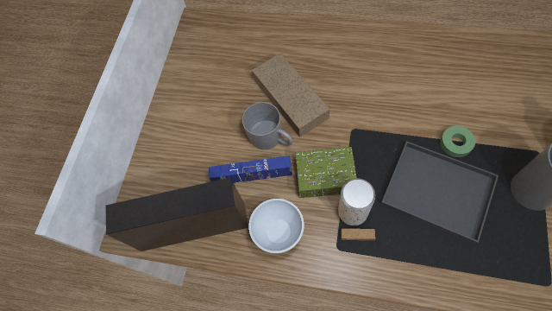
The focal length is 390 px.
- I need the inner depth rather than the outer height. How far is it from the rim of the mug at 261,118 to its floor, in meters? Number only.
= 0.076
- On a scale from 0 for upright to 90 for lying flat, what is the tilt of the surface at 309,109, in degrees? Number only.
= 90
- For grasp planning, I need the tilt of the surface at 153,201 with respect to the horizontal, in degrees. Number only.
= 0
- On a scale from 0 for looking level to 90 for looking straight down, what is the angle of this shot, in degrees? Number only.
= 65
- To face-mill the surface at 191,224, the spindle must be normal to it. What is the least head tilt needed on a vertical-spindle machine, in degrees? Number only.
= 90
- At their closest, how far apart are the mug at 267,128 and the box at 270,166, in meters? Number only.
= 0.034
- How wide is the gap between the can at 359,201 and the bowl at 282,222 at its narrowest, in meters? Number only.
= 0.080
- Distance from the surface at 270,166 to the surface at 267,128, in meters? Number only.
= 0.129
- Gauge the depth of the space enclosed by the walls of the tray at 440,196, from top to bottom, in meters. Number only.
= 0.016
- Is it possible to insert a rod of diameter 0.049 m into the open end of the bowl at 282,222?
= Yes
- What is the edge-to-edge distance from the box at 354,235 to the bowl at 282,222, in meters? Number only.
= 0.085
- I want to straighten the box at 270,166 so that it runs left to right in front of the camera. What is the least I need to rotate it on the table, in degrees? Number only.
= 6
